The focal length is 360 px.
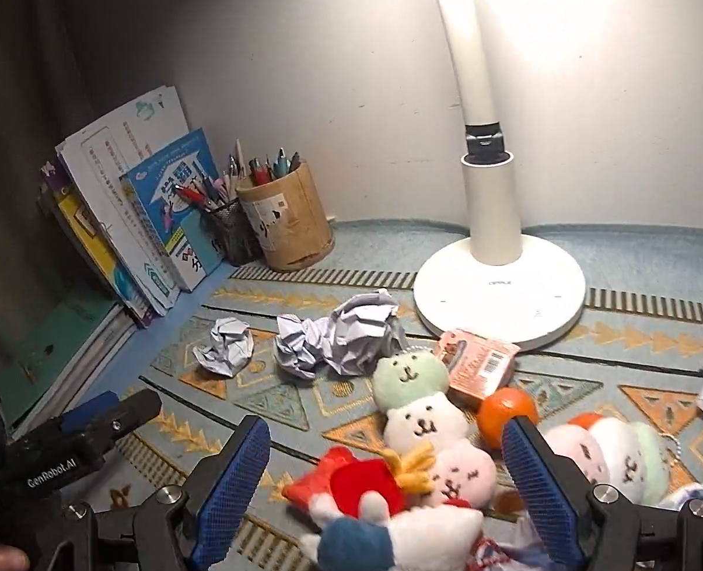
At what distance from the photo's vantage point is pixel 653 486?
4.47 inches

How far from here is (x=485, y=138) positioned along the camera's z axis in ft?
0.861

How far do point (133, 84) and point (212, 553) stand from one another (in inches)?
29.19

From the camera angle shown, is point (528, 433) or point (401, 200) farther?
point (401, 200)

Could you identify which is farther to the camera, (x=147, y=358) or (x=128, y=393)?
(x=147, y=358)

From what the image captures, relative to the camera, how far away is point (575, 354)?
234 millimetres

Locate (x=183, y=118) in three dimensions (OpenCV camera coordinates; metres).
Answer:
(-0.275, -0.275, 0.494)

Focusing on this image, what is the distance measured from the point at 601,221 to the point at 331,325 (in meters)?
0.298

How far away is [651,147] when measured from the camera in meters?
0.234

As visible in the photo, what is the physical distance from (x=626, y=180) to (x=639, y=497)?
296 mm

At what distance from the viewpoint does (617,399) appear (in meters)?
0.191

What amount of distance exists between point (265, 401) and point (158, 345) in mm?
230

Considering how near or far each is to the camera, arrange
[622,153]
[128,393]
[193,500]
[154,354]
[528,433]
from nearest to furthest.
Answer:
[193,500] → [528,433] → [622,153] → [128,393] → [154,354]

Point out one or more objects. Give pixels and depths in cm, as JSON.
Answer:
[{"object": "pink snack packet", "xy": [474, 363], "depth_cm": 23.4}, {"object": "paper wad", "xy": [520, 570], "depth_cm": 10.8}, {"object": "white desk lamp", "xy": [500, 285], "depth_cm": 29.6}]

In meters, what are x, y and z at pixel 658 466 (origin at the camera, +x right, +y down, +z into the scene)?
(0.161, 0.091, 0.118)

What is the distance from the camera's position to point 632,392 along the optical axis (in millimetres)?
189

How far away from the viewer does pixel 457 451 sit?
0.180 meters

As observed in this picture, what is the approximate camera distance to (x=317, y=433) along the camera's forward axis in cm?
25.5
